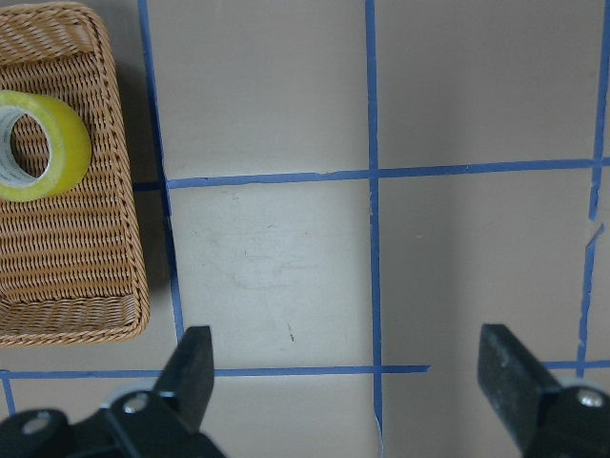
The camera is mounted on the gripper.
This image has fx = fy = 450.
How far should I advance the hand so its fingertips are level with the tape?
310 millimetres

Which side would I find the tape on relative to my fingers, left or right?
Left

